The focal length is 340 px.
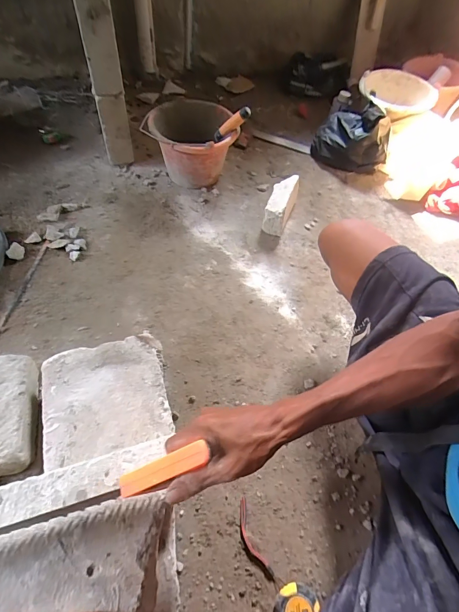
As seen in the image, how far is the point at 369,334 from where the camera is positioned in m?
0.53

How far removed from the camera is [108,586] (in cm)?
38.4

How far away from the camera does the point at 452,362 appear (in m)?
0.35

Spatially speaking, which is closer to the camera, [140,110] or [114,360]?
[114,360]

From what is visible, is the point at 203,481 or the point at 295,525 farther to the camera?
the point at 295,525

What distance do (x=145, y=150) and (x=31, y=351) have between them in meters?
0.77

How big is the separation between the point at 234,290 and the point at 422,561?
1.979ft

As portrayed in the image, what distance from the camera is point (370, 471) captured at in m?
0.61

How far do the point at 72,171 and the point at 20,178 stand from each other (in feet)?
0.50

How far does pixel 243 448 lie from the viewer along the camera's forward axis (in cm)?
33.2

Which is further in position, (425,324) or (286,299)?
(286,299)

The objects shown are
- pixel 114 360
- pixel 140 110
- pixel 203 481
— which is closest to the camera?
pixel 203 481

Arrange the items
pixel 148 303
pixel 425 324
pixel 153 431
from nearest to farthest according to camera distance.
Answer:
pixel 425 324, pixel 153 431, pixel 148 303

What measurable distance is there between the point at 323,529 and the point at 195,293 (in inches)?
21.13

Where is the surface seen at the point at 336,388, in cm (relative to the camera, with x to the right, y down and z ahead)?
(11.5, 8.8, 36.2)

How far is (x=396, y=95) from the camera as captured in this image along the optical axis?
125.2cm

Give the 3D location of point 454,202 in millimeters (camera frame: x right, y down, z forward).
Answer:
(697, -320, 1048)

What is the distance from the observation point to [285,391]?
0.69 m

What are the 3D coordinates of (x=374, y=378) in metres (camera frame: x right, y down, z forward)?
(0.155, 0.077, 0.359)

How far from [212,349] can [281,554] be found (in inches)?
15.05

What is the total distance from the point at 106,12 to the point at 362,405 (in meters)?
1.00

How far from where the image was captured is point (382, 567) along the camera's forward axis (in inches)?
13.69

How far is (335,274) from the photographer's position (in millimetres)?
610
